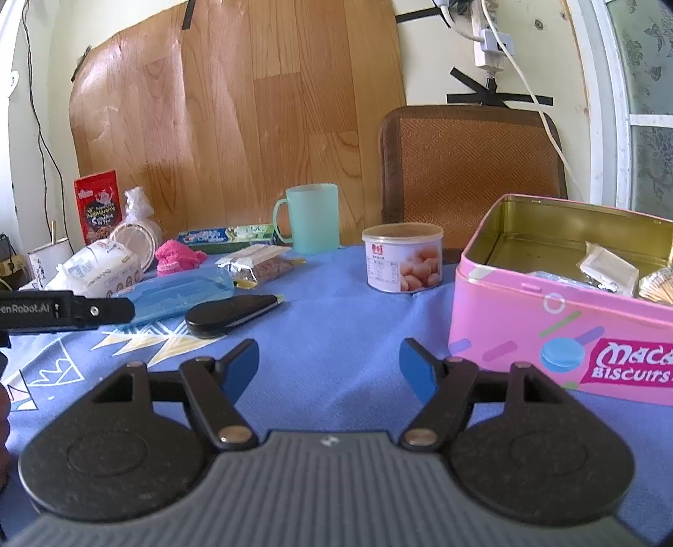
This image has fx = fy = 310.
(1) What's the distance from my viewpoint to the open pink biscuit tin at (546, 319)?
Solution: The depth is 143 millimeters.
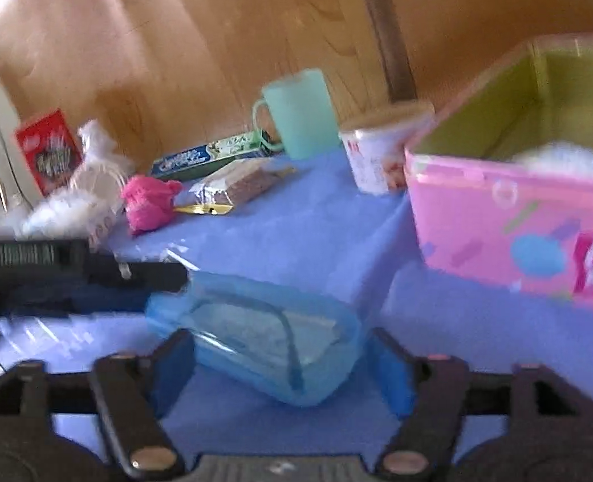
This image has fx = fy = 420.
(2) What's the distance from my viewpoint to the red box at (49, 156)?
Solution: The depth is 589 millimeters.
